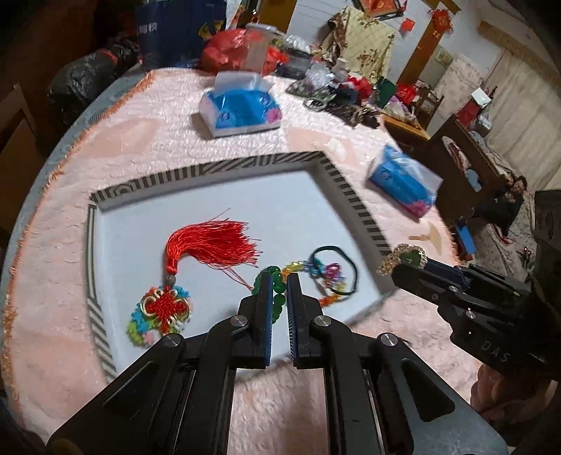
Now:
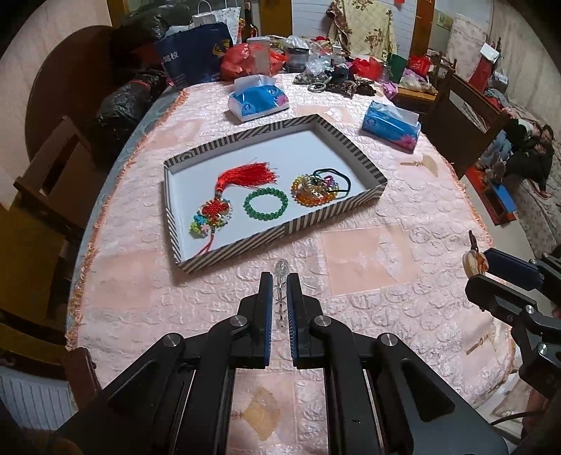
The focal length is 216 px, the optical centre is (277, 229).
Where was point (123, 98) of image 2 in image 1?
[81, 70]
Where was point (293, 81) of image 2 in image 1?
[287, 89]
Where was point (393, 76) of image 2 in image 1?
[380, 100]
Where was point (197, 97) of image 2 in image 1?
[163, 86]
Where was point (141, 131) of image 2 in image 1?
[86, 120]
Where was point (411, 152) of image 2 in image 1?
[418, 220]
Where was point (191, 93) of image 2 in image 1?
[158, 78]
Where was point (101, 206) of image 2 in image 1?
[18, 237]
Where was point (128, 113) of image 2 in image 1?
[81, 90]
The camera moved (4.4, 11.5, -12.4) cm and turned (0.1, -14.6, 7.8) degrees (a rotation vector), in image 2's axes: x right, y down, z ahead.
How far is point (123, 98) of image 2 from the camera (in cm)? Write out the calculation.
Match in image 1: (81, 70)
Lens distortion: too large to triangulate
Depth by eye ≈ 57.9 cm
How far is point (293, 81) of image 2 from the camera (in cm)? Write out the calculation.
Match in image 1: (287, 89)
Lens distortion: too large to triangulate
Depth by eye ≈ 61.9 cm
